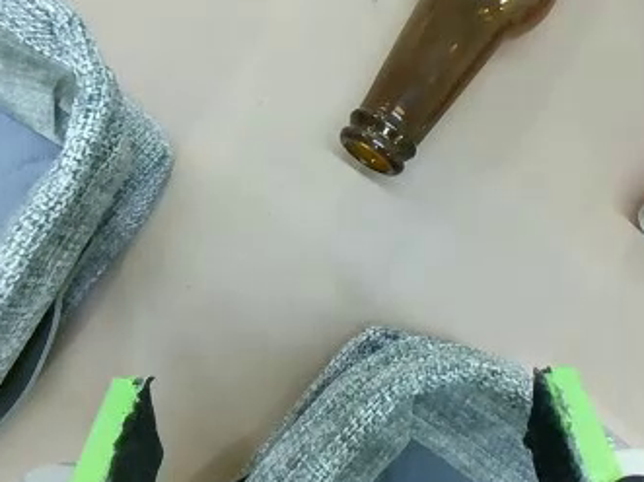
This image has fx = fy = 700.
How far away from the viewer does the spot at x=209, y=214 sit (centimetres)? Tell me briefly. I'd say 26.7 centimeters.
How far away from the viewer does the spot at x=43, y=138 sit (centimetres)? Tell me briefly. About 25.7 centimeters.
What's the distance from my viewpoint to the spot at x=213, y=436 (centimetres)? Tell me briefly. Maybe 26.2 centimeters.
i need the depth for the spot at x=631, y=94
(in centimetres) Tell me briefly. Somewhere near 29.8 centimeters.
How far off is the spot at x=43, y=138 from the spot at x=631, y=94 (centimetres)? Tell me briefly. Close to 25.5 centimeters.
